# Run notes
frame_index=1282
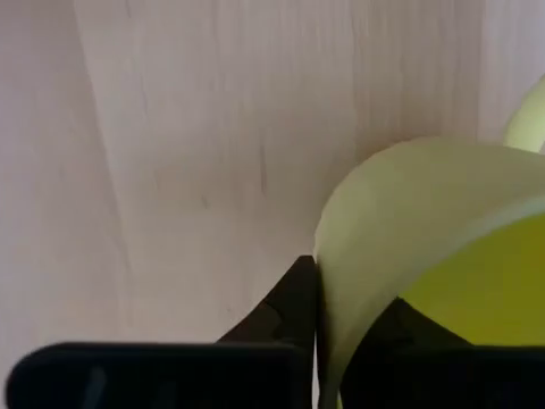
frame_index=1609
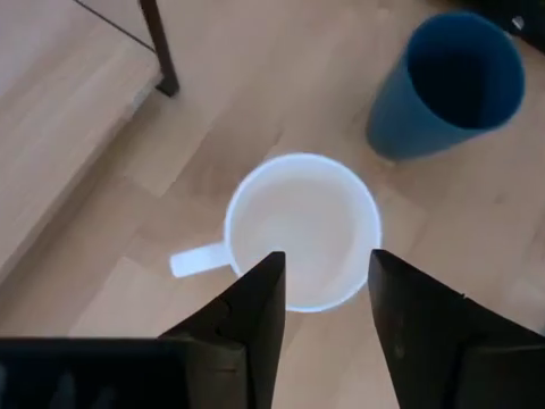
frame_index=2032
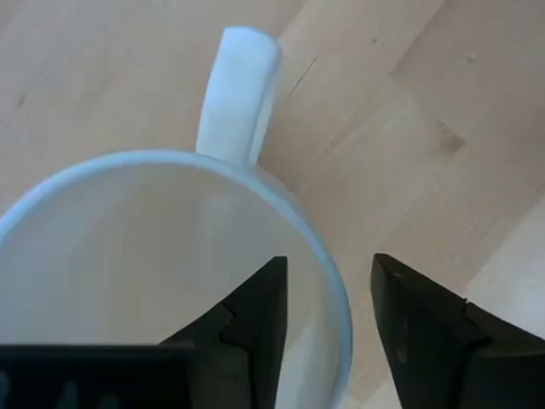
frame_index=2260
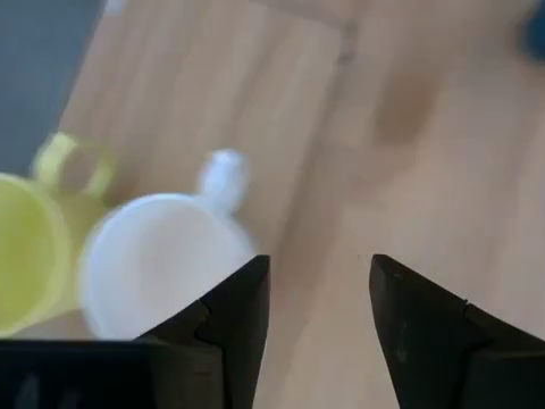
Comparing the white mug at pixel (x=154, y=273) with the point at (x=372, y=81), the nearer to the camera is the white mug at pixel (x=154, y=273).
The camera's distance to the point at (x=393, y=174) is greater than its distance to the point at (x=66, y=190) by 0.100 metres.
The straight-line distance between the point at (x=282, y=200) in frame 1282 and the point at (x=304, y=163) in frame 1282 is 0.017 metres.
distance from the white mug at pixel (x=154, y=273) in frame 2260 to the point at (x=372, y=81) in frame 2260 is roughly 0.241 metres
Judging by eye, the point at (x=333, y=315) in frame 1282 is 0.075 metres from the camera.
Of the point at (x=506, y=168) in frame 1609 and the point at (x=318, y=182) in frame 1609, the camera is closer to the point at (x=318, y=182) in frame 1609.
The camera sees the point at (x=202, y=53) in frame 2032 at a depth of 0.160 metres.
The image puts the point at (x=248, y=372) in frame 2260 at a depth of 0.067 metres.
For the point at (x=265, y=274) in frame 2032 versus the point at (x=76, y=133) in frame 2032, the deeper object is the point at (x=76, y=133) in frame 2032.
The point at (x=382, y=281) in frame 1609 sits 0.089 metres from the camera.
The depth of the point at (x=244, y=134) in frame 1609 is 0.297 metres.
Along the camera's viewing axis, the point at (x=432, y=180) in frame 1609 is 0.311 metres out.
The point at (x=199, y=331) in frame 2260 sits 0.063 metres from the camera.
